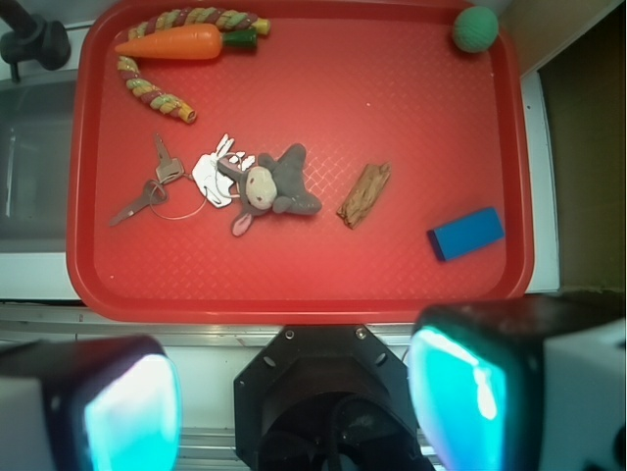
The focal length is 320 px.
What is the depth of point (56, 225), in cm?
28.8
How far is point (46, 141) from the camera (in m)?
0.29
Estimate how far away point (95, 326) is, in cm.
28.4
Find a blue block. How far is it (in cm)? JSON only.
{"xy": [465, 235], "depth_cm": 28.1}
